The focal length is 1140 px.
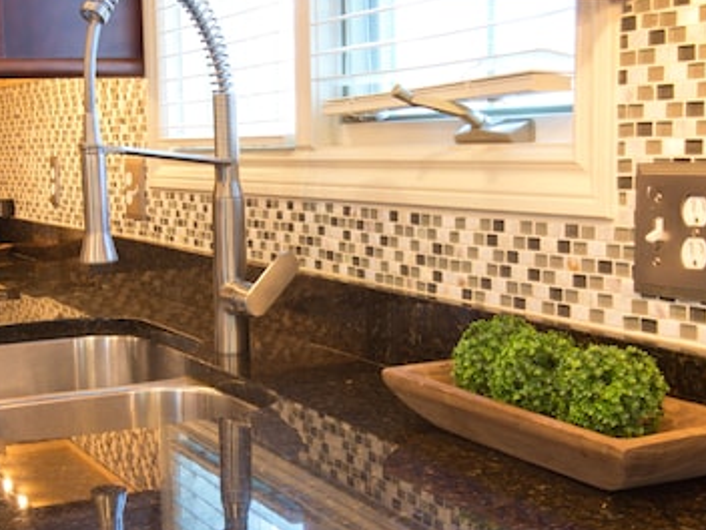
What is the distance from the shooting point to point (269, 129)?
2.03 meters

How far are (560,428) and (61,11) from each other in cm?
172

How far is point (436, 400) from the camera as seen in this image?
46.7 inches

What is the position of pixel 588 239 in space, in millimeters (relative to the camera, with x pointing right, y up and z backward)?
(254, 27, -1256)

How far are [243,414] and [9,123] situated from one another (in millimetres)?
2296

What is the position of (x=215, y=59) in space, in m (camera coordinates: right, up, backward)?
(-0.21, 0.31, -1.73)

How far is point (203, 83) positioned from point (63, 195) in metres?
0.84

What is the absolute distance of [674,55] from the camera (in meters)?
1.13

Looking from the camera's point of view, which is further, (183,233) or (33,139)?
(33,139)

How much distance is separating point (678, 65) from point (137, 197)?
1.62 metres

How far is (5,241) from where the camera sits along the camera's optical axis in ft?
11.6

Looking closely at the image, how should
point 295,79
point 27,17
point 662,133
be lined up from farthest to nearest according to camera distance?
point 27,17
point 295,79
point 662,133

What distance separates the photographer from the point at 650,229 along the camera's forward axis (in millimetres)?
1166

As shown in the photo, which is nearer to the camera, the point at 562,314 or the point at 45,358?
the point at 562,314

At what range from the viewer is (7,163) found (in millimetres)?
3503

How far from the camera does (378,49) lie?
1.76 metres

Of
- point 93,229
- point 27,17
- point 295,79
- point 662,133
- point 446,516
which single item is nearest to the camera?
point 446,516

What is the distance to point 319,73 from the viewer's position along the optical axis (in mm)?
1868

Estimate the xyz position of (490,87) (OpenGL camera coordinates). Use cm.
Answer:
(16, 21, -139)

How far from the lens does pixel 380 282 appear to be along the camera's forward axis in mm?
1635

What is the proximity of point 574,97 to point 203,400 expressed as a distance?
662mm

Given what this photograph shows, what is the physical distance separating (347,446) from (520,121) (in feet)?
1.60

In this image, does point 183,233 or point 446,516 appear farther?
point 183,233
